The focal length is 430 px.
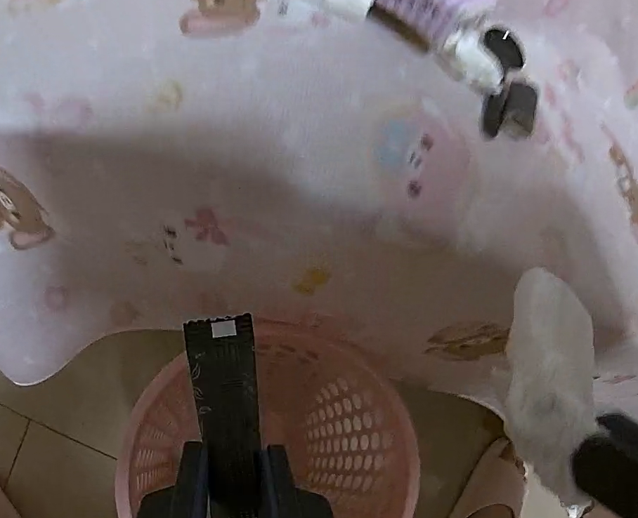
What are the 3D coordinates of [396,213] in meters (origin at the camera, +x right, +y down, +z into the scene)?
(0.027, -0.016, 0.149)

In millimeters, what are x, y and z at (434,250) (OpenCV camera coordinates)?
(42, -4, 154)

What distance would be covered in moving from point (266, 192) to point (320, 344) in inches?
8.59

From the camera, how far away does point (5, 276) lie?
0.702 feet

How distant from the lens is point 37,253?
223 millimetres

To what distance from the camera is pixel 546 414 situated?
0.315 ft

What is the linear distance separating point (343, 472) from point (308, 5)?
0.41m

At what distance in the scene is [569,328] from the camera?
0.11 m

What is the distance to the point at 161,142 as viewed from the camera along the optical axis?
132mm

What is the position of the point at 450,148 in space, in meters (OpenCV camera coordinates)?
(0.056, -0.048, 0.173)

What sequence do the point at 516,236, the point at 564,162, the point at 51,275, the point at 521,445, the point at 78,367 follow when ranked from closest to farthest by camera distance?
the point at 521,445 → the point at 516,236 → the point at 564,162 → the point at 51,275 → the point at 78,367

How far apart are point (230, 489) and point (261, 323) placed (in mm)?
222

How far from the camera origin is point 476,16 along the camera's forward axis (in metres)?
0.18

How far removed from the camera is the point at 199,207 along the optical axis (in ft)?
0.52

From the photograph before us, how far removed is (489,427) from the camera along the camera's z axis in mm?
612

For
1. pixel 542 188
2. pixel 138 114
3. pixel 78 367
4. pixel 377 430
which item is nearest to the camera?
pixel 138 114

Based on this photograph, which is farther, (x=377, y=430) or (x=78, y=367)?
(x=78, y=367)

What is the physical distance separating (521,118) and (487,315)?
0.10m

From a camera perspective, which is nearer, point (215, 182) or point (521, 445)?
point (521, 445)

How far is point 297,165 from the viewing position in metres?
0.14

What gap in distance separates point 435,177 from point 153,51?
0.387ft

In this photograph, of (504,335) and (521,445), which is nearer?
(521,445)

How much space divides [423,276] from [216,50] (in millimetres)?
122
